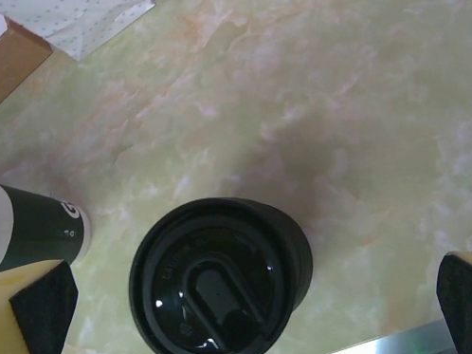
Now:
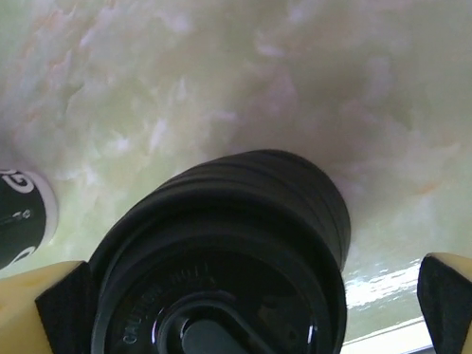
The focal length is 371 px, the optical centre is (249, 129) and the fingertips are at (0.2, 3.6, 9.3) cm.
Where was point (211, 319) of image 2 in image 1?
[213, 269]
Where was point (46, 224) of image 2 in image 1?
[82, 246]
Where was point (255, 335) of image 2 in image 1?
[237, 282]
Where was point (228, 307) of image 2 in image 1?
[223, 261]
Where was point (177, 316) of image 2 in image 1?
[194, 265]
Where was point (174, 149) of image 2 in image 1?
[192, 198]
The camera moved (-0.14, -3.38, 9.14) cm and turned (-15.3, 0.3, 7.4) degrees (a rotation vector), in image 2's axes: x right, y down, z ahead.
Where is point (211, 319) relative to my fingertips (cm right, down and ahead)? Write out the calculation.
Match in image 1: (213, 269)
Lens distortion: small
With the camera's turn undone = (213, 269) rotated by (15.3, -0.3, -7.4) degrees = (224, 167)
Disparity in y = 167 - 319 = -152 px
Pixels from centre = 167 - 129 = 38 px
Depth = (focal length × move down - pixels from centre × move ahead) / disparity = (371 × (-3.38) - 38 × 9.14) / (-152) = (-1253.98 - 347.32) / (-152) = -1601.3 / (-152) = 10.5 cm
Right of the camera = (x - centre x) × depth / focal length = (211 - 249) × 10.5 / 371 = -1.1 cm
Down from the camera = (y - centre y) × depth / focal length = (319 - 129) × 10.5 / 371 = 5.4 cm
Offset = (right, down, depth) - fingertips = (-1.1, 5.4, 10.5) - (0.2, 3.6, 9.3) = (-1.3, 1.8, 1.2) cm
Would the fingertips close on that exact spot? no
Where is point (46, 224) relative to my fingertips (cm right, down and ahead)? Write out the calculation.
Match in image 1: (82, 246)
Lens distortion: small
With the camera's turn undone = (82, 246) rotated by (15.3, -0.3, -7.4) degrees = (98, 163)
Disparity in y = 163 - 224 = -61 px
Pixels from centre = 163 - 129 = 34 px
Depth = (focal length × move down - pixels from centre × move ahead) / disparity = (371 × (-3.38) - 34 × 9.14) / (-61) = (-1253.98 - 310.76) / (-61) = -1564.74 / (-61) = 25.7 cm
Right of the camera = (x - centre x) × depth / focal length = (46 - 249) × 25.7 / 371 = -14.1 cm
Down from the camera = (y - centre y) × depth / focal length = (224 - 129) × 25.7 / 371 = 6.6 cm
Offset = (right, down, depth) - fingertips = (-14.1, 6.6, 25.7) - (0.2, 3.6, 9.3) = (-14.3, 3.0, 16.4) cm
Would the fingertips close on that exact spot? no
